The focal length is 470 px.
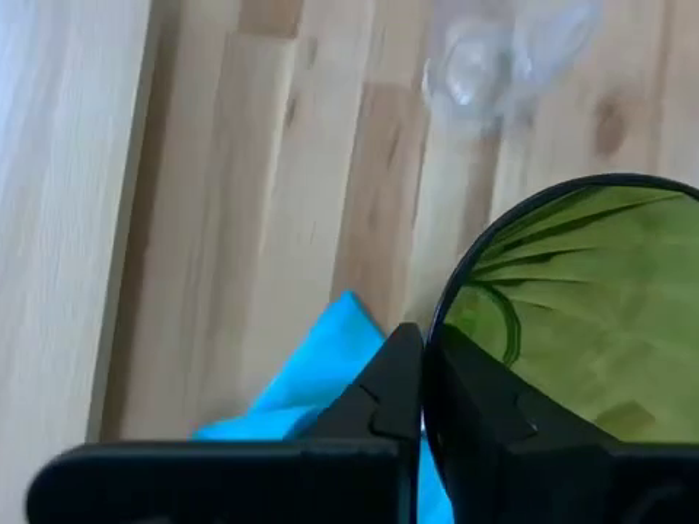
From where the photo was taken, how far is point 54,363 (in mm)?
257

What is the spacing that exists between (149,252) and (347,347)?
137 millimetres

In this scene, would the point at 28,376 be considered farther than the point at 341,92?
No

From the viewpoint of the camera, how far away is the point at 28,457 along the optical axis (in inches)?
10.10

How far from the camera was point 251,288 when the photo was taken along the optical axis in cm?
29.6

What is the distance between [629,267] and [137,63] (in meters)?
0.257

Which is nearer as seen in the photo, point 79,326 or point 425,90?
point 79,326

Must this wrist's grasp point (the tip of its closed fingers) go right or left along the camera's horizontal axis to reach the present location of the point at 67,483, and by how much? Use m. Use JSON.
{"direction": "left", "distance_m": 0.040}

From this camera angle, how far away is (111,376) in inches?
11.83

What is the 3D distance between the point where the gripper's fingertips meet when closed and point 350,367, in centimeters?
16.6

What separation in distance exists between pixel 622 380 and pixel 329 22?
0.886ft

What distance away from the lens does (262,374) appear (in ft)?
0.961

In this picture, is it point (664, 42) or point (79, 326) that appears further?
point (664, 42)

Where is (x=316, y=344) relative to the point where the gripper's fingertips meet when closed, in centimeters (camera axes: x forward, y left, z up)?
(16.8, 3.8, -2.8)

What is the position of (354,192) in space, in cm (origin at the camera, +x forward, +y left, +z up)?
(29.2, -0.4, 4.3)

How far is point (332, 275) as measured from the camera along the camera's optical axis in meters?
0.291

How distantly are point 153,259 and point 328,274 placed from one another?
0.108m

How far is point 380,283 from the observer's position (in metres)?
0.288

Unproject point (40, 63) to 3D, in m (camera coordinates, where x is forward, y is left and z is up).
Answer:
(0.263, 0.163, 0.105)

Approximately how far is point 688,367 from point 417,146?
0.208 m

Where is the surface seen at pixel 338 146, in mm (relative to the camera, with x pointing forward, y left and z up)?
(294, 6, 72)

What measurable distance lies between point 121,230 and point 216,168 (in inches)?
2.70

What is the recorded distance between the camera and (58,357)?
0.257 metres

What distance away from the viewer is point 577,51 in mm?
284

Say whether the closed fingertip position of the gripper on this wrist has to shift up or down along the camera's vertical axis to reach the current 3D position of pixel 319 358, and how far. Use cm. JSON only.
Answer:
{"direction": "down", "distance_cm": 3.5}
